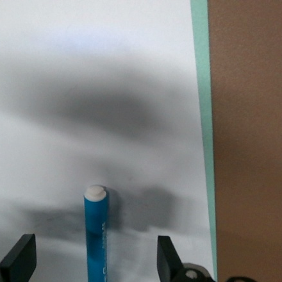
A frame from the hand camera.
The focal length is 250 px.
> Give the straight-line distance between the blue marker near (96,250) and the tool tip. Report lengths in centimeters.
1.8 cm
